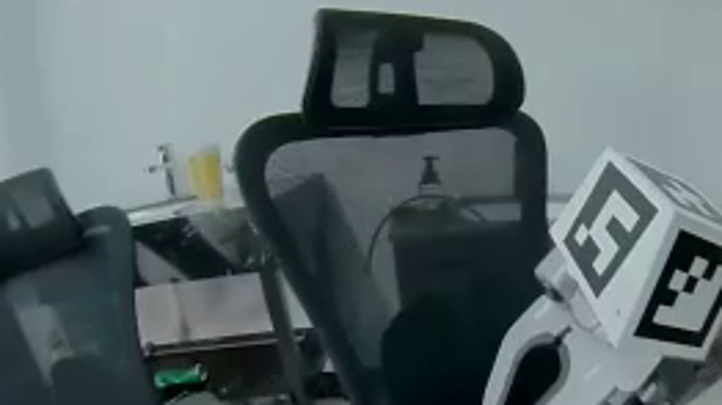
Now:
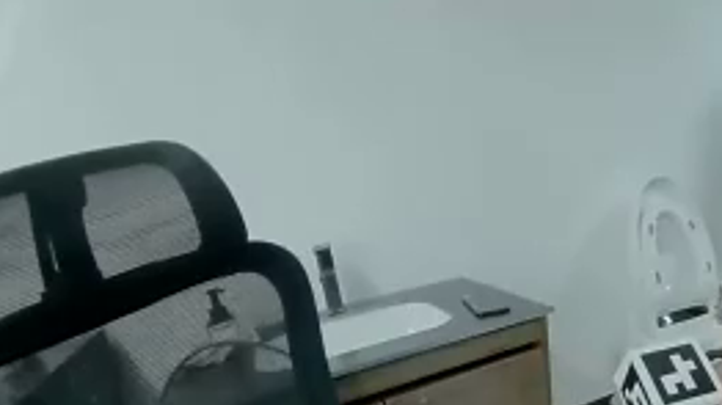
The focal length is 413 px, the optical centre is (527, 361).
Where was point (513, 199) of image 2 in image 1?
[684, 137]
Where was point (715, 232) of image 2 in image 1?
out of view
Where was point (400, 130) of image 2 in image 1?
[599, 57]
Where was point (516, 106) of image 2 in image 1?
[702, 55]
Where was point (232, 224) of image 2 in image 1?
[515, 94]
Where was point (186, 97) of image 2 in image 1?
out of view
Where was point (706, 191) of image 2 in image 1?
out of view
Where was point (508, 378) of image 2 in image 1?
hidden
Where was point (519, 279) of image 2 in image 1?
hidden
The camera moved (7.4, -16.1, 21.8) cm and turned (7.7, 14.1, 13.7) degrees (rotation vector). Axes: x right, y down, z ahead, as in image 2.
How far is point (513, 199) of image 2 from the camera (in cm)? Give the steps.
Match in image 1: (684, 137)
Lens distortion: too large to triangulate
Depth by eye ≈ 133.7 cm
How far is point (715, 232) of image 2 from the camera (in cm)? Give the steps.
Match in image 1: out of view, so can't triangulate
Depth by eye ≈ 185.2 cm
